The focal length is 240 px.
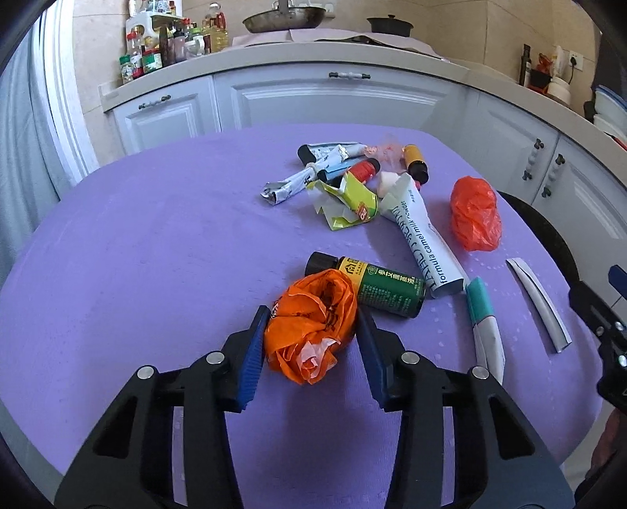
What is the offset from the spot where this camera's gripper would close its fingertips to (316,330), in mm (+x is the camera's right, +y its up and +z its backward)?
(1, 3, 33)

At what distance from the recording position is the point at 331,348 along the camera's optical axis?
3.81 inches

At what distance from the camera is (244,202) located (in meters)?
0.215

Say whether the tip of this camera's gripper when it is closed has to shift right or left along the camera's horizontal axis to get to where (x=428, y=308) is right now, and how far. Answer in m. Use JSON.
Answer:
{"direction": "right", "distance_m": 0.071}

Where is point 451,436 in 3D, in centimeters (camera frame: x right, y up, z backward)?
(6.9, -9.2, -8.1)

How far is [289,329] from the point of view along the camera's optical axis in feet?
0.320

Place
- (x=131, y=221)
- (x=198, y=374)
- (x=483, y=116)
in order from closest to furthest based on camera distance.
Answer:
(x=198, y=374) → (x=131, y=221) → (x=483, y=116)

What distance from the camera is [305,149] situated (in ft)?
0.818

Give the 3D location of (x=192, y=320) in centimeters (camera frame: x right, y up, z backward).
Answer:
(-7.5, -4.1, -13.2)

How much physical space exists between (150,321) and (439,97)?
2.849ft

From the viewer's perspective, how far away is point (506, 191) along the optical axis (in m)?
0.502

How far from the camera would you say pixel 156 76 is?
0.446m

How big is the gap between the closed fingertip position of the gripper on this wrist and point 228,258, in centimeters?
7.9

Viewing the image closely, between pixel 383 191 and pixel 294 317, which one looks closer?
pixel 294 317

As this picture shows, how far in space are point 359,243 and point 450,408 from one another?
128mm

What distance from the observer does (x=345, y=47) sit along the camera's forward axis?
1.529 feet

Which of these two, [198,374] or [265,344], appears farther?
[265,344]

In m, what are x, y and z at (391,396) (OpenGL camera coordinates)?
(0.024, -0.045, -0.063)

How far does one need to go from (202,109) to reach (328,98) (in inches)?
14.72

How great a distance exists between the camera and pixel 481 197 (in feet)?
0.486

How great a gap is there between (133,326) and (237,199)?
0.484ft

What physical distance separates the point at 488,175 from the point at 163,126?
40.03 inches

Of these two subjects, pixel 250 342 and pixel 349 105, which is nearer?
pixel 250 342

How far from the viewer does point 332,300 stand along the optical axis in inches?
4.35

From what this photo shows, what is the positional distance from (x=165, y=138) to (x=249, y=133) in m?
0.475

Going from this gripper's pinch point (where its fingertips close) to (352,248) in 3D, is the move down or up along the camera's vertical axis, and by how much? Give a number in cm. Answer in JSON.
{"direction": "up", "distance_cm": 3.9}

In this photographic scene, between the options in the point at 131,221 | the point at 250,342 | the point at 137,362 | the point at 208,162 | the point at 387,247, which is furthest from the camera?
the point at 208,162
